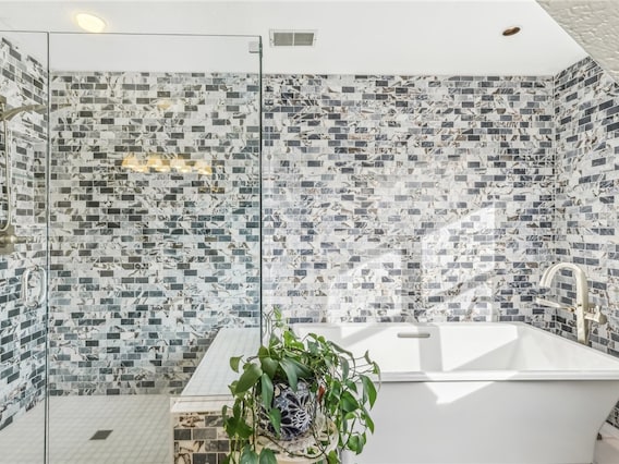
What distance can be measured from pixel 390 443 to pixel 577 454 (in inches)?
40.2

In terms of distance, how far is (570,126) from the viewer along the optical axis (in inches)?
120

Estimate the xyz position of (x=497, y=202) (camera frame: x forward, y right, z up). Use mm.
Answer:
(3201, 1463, 234)

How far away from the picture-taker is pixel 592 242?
9.35 ft

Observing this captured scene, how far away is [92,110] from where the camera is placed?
1.82m

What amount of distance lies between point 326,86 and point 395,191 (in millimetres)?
957

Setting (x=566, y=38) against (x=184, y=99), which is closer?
(x=184, y=99)

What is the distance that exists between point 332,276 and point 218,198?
143cm

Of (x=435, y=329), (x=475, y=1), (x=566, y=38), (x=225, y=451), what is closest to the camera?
(x=225, y=451)

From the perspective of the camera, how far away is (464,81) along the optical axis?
3.17 m

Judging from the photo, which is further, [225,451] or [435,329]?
[435,329]

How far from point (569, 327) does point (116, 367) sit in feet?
10.1

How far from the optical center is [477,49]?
8.83 feet

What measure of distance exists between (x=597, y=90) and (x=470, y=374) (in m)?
2.15

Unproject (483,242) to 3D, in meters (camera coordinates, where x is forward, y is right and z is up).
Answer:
(3.20, 1.35, -0.08)

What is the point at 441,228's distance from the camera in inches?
125

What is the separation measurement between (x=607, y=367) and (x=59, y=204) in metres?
2.93

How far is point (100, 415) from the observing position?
182 centimetres

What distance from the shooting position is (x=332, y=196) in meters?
3.10

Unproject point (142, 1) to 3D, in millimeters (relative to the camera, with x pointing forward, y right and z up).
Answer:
(2047, -860, 1183)

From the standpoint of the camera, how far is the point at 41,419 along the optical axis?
1.82 metres

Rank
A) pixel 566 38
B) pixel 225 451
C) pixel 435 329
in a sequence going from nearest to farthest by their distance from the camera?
pixel 225 451, pixel 566 38, pixel 435 329

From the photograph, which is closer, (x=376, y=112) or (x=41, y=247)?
(x=41, y=247)
